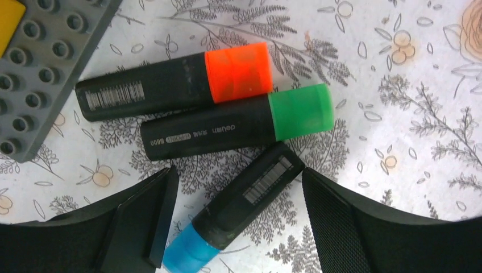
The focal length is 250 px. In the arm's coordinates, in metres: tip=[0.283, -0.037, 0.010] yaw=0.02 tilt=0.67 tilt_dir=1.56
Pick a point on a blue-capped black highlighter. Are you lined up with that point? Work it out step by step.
Blue-capped black highlighter: at (239, 202)
Going straight down, the gripper lands at: (238, 169)
Gap right in the picture ≈ 0.001 m
Gap up in the picture ≈ -0.015 m
Picture right, in the arm's axes = (cos(yaw), sin(yaw)) = (cos(0.02), sin(0.02)) = (1.000, 0.020)
Picture up, in the arm's axes = (-sin(yaw), cos(yaw)) = (-0.020, 1.000)
Move = gap right · picture right + gap up · picture up = 0.001 · (1.000, 0.020) + (-0.015) · (-0.020, 1.000) = (0.001, -0.015) m
Target = tip + move = (0.283, -0.037) + (0.001, -0.015) = (0.284, -0.052) m
Length of the move = √(0.001² + (-0.015)²) = 0.015 m
Lined up (within 0.02 m)? 0.015 < 0.02, so yes
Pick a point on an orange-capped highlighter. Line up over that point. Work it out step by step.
Orange-capped highlighter: at (170, 83)
Going straight down, the gripper lands at: (238, 169)
Gap right in the picture ≈ -0.035 m
Gap up in the picture ≈ 0.052 m
Picture right, in the arm's axes = (cos(yaw), sin(yaw)) = (cos(0.02), sin(0.02)) = (1.000, 0.020)
Picture up, in the arm's axes = (-sin(yaw), cos(yaw)) = (-0.020, 1.000)
Move = gap right · picture right + gap up · picture up = -0.035 · (1.000, 0.020) + 0.052 · (-0.020, 1.000) = (-0.036, 0.051) m
Target = tip + move = (0.283, -0.037) + (-0.036, 0.051) = (0.247, 0.014) m
Length of the move = √((-0.036)² + 0.051²) = 0.062 m
Lined up before moving (within 0.02 m)? 0.062 ≥ 0.02, so no
